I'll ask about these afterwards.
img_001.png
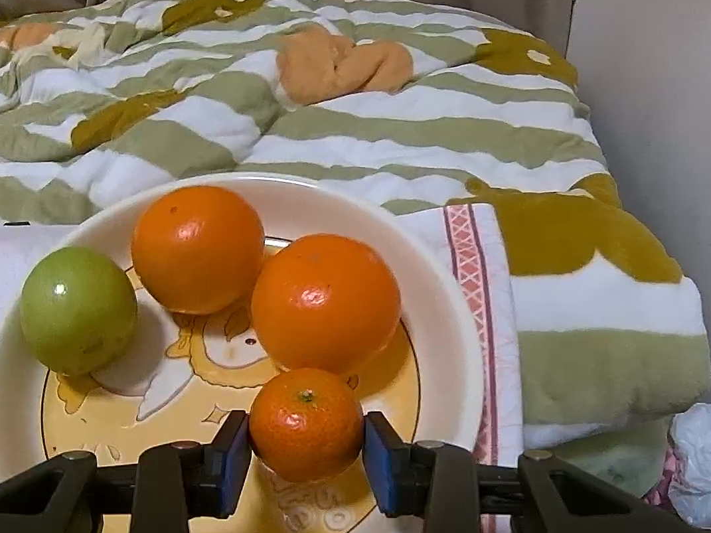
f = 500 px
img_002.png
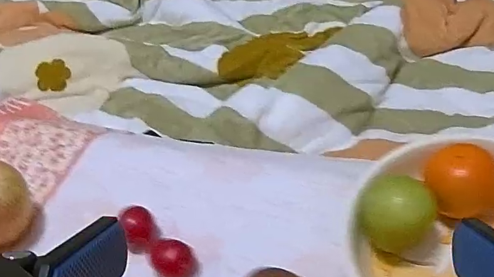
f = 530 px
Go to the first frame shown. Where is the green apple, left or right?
left
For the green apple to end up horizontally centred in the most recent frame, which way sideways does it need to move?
left
